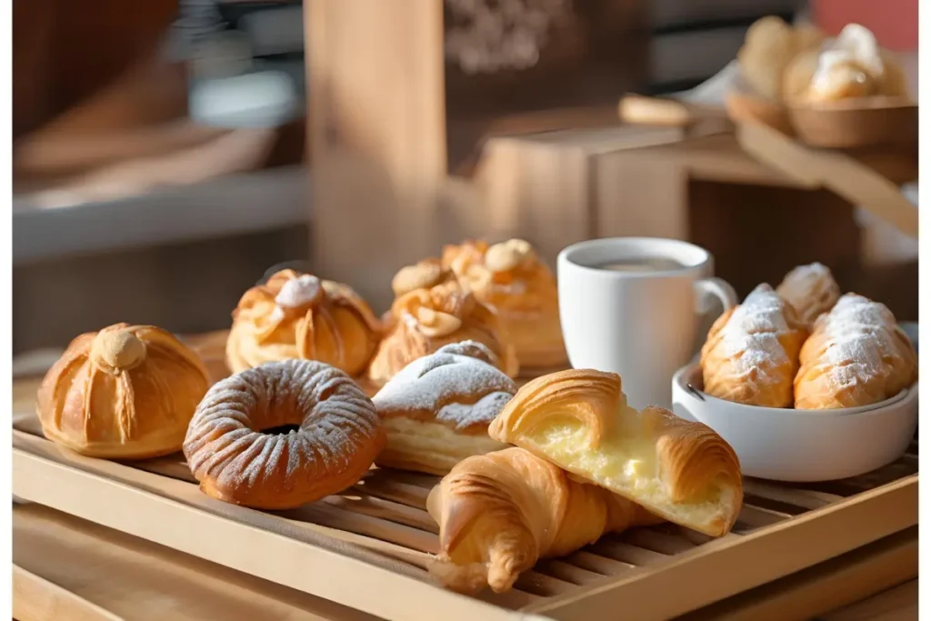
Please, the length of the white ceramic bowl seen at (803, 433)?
Approximately 11.9 centimetres
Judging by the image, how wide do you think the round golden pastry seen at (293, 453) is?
Approximately 10.0 centimetres
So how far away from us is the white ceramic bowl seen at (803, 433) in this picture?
Approximately 95.2 centimetres
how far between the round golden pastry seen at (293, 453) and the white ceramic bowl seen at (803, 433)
Approximately 25.7 centimetres
